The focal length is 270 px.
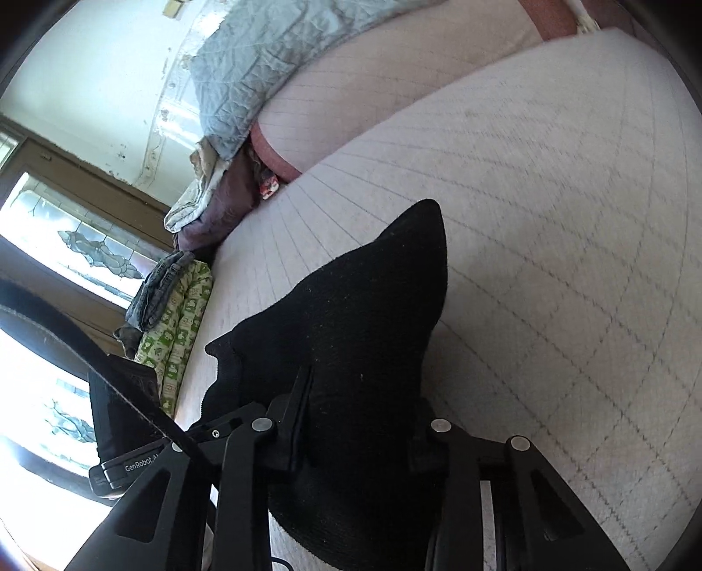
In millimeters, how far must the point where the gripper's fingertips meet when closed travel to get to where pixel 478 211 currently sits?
164

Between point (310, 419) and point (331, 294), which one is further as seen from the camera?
point (331, 294)

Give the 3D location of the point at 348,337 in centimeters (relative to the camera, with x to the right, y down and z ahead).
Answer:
(0.1, 1.5, 10.7)

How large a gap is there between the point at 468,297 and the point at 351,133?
44.7 centimetres

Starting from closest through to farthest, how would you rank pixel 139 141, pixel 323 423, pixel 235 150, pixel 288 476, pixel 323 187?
pixel 288 476
pixel 323 423
pixel 323 187
pixel 235 150
pixel 139 141

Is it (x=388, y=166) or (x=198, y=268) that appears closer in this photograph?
(x=388, y=166)

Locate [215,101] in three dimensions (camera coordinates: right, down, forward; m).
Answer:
(-0.303, -0.458, 0.445)

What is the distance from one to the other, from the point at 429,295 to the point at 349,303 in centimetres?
3.4

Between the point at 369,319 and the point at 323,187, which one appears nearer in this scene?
the point at 369,319

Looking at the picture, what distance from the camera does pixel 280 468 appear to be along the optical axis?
6.8 centimetres

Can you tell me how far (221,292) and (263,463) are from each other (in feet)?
2.142

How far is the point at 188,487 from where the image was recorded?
5.2 centimetres

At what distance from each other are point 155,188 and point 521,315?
1.502m

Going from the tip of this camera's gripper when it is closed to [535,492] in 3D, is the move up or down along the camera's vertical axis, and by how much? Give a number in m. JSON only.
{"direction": "down", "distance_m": 0.021}

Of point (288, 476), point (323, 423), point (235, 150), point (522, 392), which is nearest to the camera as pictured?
point (288, 476)

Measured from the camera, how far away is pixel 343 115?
0.436 meters

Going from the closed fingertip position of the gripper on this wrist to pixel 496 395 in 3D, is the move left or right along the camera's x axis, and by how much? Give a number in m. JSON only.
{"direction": "right", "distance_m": 0.084}

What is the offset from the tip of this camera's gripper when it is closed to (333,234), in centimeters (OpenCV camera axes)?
(-1.7, -11.9, 20.6)

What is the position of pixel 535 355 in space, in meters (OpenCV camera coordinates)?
(0.105, 0.030, 0.123)

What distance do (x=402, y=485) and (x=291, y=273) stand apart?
0.350 m

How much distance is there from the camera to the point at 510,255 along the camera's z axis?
0.523ft

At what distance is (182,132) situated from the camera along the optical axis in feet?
2.544

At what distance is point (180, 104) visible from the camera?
64.9 centimetres

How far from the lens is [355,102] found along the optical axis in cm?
40.6

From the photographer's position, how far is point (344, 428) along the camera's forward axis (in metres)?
0.088

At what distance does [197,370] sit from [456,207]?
588mm

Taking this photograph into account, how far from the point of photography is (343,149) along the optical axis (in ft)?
1.512
